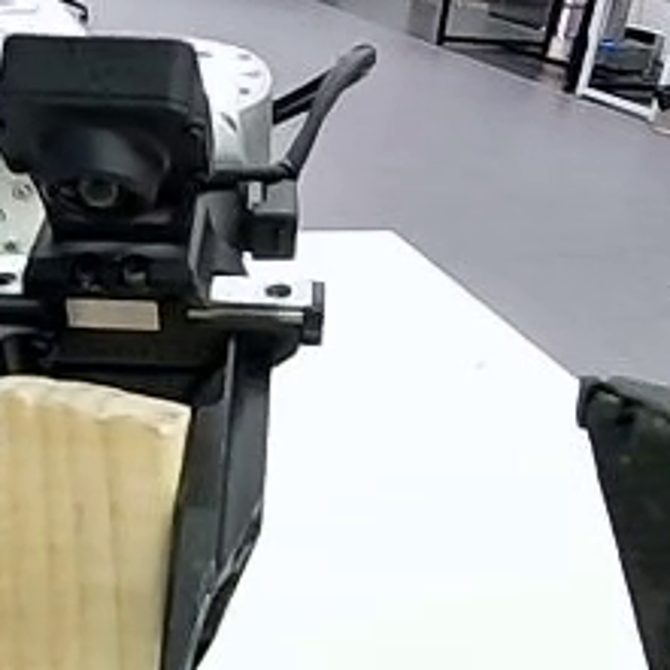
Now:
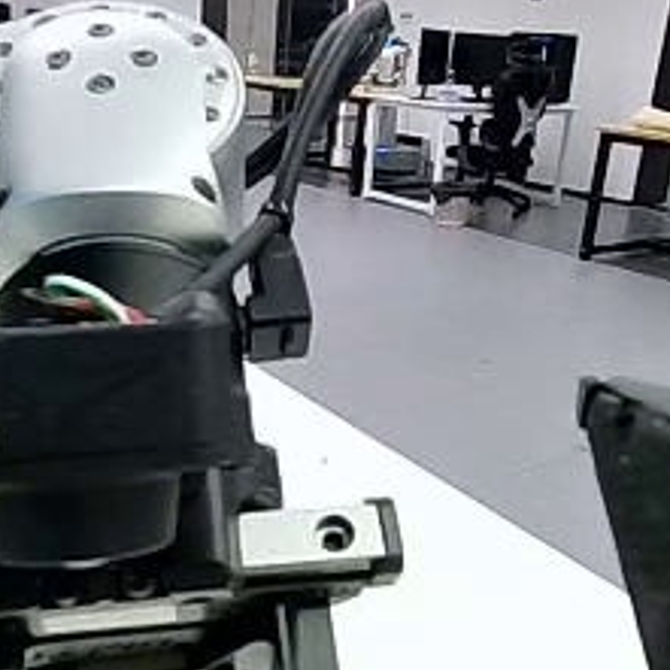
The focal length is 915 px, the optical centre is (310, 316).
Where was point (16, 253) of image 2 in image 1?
moved
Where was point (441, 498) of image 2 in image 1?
hidden
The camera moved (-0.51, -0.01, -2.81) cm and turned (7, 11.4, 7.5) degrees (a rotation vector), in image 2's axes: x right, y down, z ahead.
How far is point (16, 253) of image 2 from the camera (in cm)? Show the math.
Same point in image 1: it moved, so can't triangulate
Estimated depth ≈ 18.9 cm
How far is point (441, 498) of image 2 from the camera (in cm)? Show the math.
Same point in image 1: hidden, so can't triangulate
Estimated depth ≈ 63.7 cm
